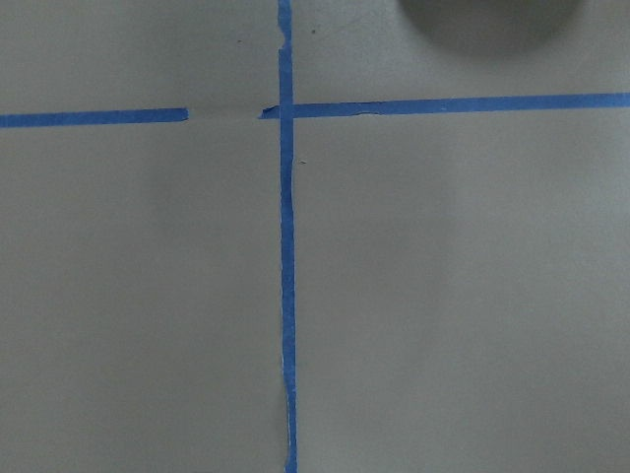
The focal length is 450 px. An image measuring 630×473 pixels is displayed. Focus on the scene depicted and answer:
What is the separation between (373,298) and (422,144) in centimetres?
11.6

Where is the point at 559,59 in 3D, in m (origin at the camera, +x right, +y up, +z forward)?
(0.173, 0.125, 0.323)

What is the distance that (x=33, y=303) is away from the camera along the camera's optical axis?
33.6 cm

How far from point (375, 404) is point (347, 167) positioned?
172 millimetres

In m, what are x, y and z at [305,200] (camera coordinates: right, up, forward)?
(-0.008, 0.025, 0.329)

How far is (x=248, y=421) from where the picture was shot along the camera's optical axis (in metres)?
0.330

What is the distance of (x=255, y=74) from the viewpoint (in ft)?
1.086

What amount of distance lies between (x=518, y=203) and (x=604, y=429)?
0.561 ft

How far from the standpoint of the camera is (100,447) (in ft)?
1.095

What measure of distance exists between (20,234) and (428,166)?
11.98 inches

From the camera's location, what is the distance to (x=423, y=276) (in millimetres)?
326

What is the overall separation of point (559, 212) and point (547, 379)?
0.391 feet

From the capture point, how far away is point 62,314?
1.100ft

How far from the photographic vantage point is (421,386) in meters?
0.326

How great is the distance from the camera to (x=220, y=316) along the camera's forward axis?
0.331 meters

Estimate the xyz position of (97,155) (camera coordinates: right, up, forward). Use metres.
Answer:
(-0.161, 0.059, 0.335)

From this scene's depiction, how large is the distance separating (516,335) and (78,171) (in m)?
0.339

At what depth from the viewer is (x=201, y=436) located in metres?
0.331
